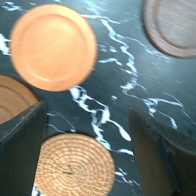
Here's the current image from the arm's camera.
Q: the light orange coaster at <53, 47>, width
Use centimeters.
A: 9 cm.
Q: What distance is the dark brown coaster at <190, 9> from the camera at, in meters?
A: 0.21 m.
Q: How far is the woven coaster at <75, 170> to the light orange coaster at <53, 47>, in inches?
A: 6 in.
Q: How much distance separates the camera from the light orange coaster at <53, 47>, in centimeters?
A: 22 cm.
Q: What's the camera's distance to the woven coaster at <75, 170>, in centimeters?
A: 25 cm.
